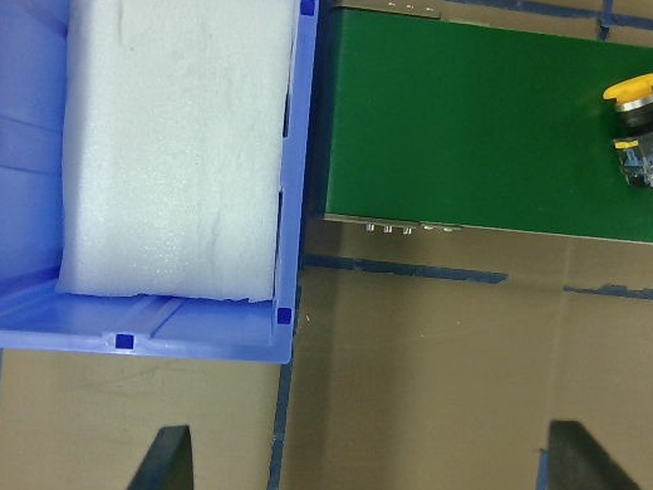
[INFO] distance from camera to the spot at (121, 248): 45 centimeters
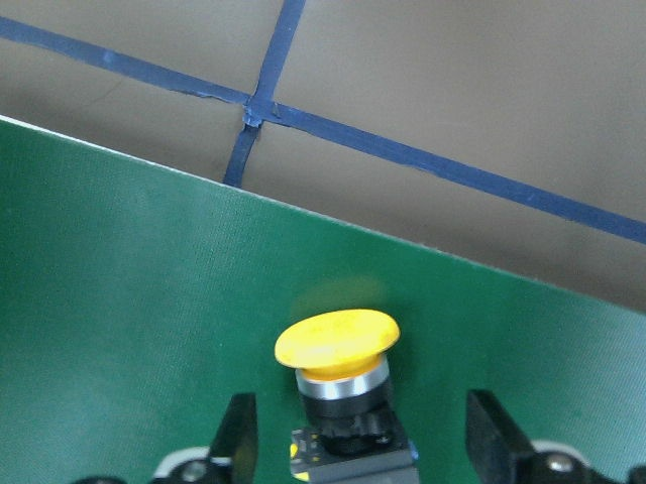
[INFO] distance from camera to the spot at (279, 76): 23 centimeters
